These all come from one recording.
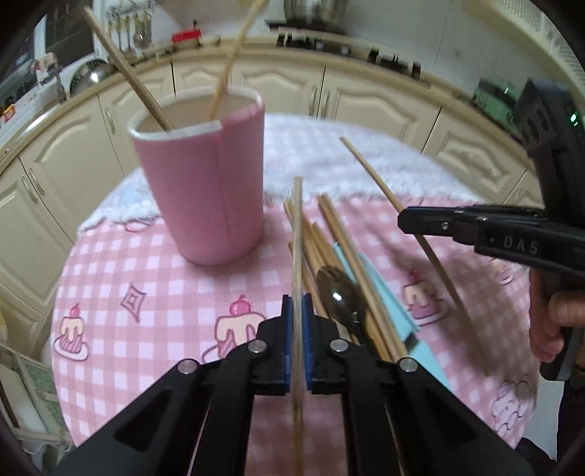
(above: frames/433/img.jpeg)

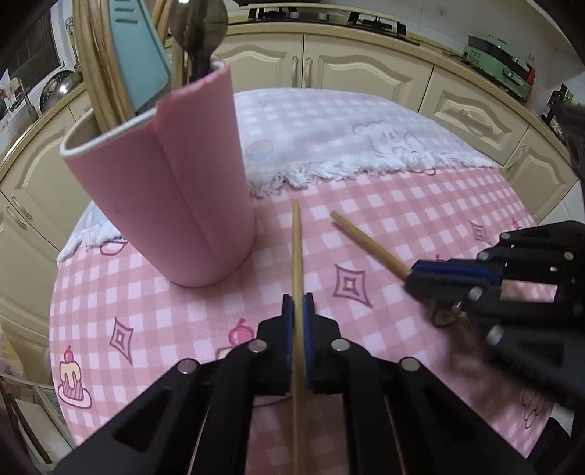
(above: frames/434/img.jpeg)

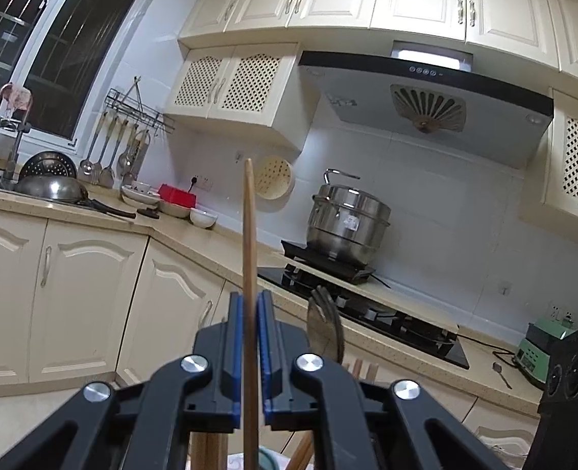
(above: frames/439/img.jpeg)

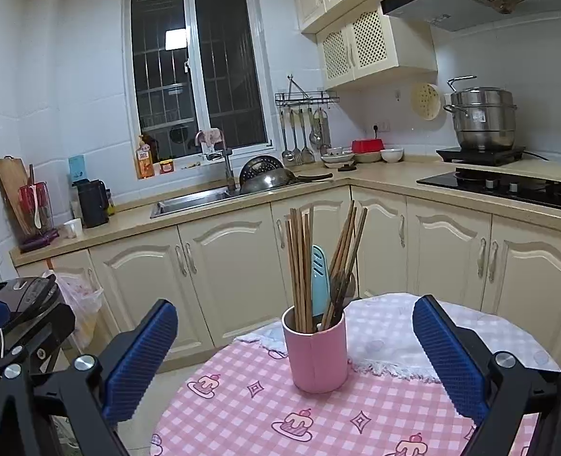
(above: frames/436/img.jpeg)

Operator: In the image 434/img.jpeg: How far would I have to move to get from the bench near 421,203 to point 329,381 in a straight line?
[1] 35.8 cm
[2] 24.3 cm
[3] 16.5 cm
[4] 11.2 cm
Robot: 3
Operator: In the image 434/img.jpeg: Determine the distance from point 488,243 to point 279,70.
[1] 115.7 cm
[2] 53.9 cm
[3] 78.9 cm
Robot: 3
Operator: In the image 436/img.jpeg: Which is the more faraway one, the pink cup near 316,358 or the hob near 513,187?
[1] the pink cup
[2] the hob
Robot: 2
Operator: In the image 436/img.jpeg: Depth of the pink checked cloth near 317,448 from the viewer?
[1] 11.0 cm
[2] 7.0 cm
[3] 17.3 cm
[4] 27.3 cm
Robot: 4
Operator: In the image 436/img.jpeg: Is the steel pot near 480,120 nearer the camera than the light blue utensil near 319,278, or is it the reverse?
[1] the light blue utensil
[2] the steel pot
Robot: 1
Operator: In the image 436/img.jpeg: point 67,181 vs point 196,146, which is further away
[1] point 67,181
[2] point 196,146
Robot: 2
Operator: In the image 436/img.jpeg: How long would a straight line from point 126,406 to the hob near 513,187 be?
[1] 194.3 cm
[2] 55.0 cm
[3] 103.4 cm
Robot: 3
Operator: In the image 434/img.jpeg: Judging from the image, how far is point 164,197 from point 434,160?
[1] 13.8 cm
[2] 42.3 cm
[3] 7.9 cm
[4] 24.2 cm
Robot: 4
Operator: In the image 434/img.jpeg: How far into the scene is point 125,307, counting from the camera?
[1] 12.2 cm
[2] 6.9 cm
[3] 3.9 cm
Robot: 1
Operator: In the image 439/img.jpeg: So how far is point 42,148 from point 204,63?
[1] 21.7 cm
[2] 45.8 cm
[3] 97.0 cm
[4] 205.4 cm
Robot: 3
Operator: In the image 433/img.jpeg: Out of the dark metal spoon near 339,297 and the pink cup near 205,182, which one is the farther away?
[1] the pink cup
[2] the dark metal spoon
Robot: 2
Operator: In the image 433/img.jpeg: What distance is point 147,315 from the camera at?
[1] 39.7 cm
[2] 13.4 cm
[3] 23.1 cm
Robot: 2
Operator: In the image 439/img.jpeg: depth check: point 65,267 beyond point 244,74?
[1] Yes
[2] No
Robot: 2
